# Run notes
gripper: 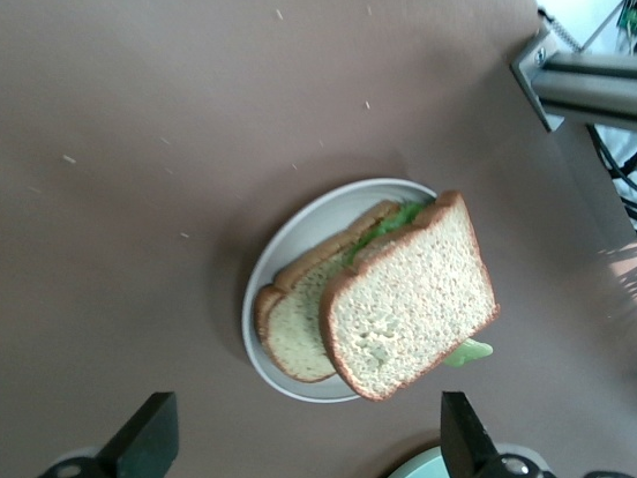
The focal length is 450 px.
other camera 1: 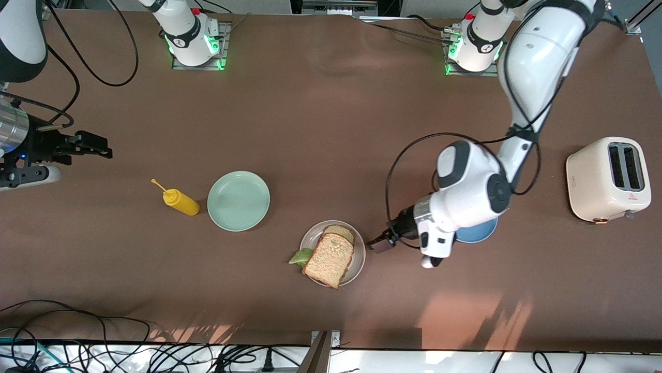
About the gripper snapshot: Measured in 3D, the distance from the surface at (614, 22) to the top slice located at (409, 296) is 312 mm.
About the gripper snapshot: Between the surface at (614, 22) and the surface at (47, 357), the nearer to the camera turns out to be the surface at (47, 357).
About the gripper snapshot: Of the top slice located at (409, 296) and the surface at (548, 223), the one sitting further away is the surface at (548, 223).
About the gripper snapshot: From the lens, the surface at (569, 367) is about 581 mm away.
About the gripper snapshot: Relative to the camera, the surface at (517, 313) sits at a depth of 485 mm.
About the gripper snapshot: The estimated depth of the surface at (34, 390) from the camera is 303 mm.
